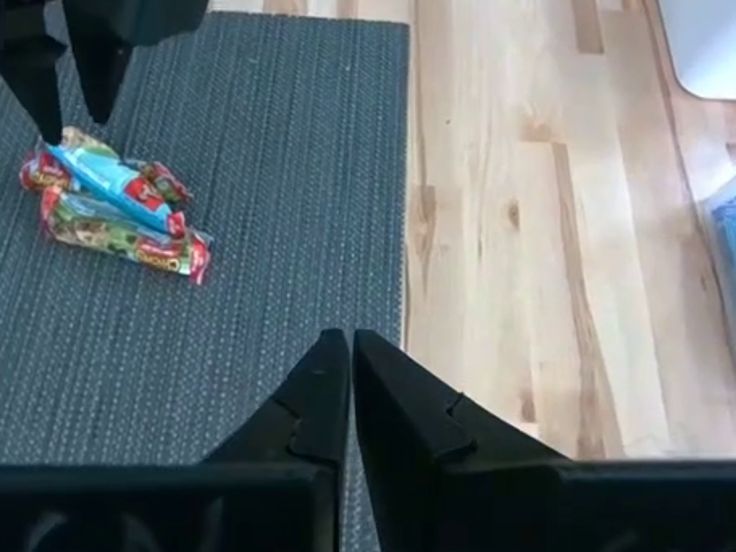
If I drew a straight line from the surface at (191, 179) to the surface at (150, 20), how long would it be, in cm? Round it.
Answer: 19 cm
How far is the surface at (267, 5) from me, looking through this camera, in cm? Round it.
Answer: 47 cm
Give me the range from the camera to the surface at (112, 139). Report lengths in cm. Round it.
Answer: 40 cm
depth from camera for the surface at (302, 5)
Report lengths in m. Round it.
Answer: 0.47 m
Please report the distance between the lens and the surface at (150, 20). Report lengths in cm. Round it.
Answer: 21 cm
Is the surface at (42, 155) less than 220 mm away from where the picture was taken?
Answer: no
